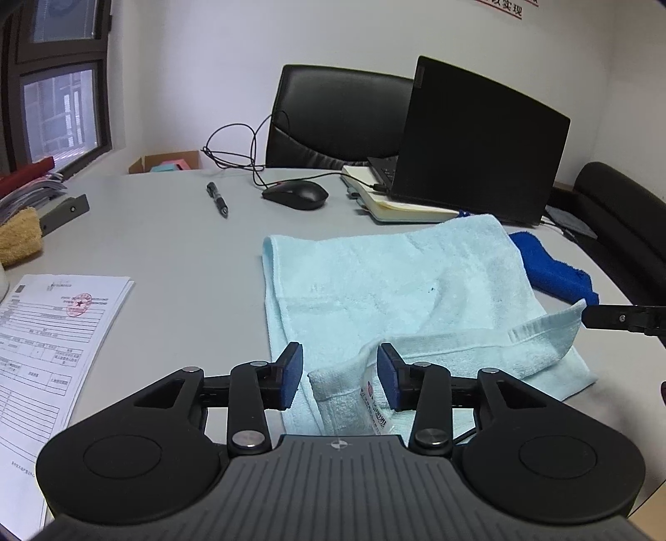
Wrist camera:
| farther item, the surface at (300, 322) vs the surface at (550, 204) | the surface at (550, 204) |
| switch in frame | NO |
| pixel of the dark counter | no dark counter visible |
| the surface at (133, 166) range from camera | 138.0 cm |
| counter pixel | (166, 241) |
